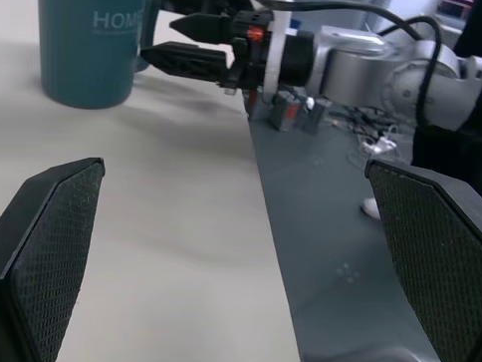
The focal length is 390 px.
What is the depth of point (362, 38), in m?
0.324
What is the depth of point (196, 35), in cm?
39.3
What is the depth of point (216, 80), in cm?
33.4
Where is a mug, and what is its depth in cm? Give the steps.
Pixel: (87, 31)
Edge pixels: (39, 35), (140, 35)
Size in pixels = 140 - 39 = 101 px
True size ≈ 7.7 cm
Distance from the camera = focal length · true size / size in pixels = 390 · 7.7 / 101 = 29.7 cm
